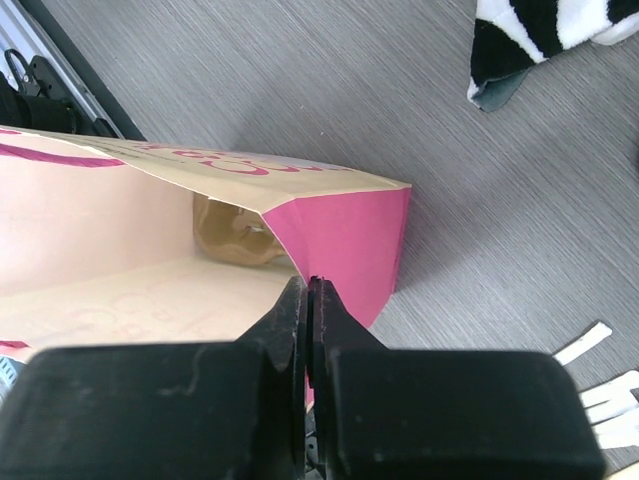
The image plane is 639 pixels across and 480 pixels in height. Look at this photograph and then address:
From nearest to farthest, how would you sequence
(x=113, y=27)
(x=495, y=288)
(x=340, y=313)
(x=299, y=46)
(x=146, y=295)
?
(x=340, y=313) < (x=146, y=295) < (x=495, y=288) < (x=299, y=46) < (x=113, y=27)

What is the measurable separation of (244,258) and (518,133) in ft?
0.91

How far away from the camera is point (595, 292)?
0.32 m

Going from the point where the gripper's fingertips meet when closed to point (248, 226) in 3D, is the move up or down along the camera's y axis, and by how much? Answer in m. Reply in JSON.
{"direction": "up", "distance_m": 0.031}

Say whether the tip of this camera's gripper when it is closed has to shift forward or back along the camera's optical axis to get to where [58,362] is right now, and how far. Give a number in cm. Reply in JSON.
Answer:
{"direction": "back", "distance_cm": 11.5}

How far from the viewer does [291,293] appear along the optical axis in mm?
121

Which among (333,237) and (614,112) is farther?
(614,112)

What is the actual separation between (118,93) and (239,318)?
368 millimetres

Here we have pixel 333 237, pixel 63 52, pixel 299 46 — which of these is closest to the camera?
pixel 333 237

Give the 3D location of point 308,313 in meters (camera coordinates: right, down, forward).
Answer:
(-0.004, 0.020, 0.107)

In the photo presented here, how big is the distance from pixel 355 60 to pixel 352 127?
0.06 meters

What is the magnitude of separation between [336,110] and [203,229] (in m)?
0.18

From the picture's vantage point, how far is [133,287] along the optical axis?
0.30 meters

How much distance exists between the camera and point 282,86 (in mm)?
400

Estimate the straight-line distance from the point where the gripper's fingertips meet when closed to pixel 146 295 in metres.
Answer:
0.19

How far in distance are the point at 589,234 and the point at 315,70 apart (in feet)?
0.94

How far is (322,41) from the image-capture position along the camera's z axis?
1.236 ft

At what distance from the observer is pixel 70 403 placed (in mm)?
32

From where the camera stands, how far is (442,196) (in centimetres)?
35.6

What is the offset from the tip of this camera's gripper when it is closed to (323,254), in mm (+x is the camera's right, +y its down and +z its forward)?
(4, -12, 20)

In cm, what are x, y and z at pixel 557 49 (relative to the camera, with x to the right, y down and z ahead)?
(16.8, -13.5, 27.5)

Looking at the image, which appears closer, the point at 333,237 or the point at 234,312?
the point at 333,237

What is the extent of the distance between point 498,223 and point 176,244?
0.975 feet

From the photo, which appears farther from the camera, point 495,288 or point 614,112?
point 495,288

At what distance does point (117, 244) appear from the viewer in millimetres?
306

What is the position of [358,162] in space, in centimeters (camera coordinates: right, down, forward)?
(3.7, -7.5, 38.1)

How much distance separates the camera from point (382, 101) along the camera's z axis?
1.193ft
